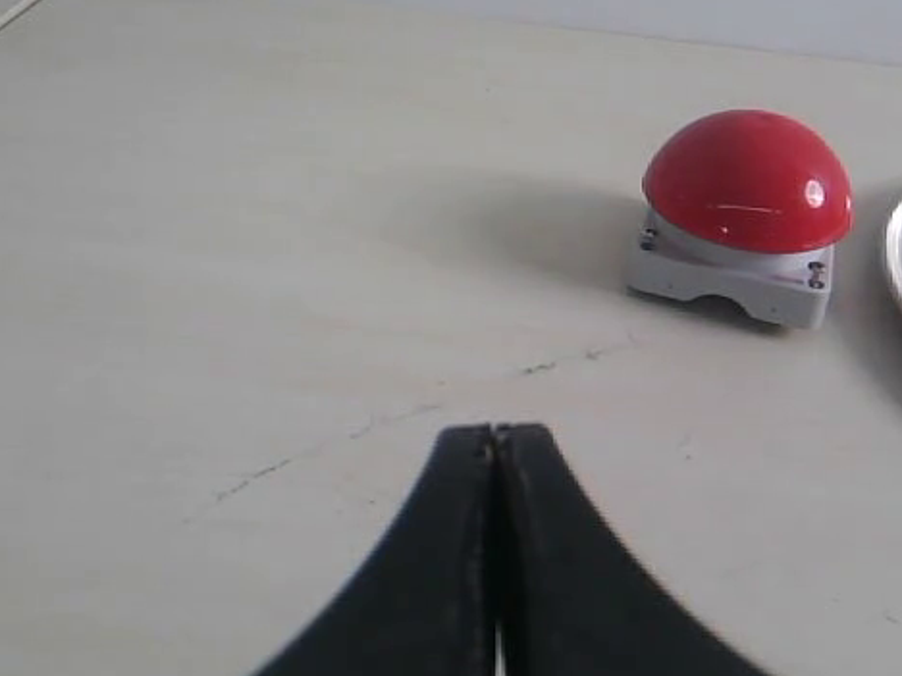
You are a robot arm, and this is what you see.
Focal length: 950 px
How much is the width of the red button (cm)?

7.6 cm

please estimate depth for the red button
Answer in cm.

34.5 cm

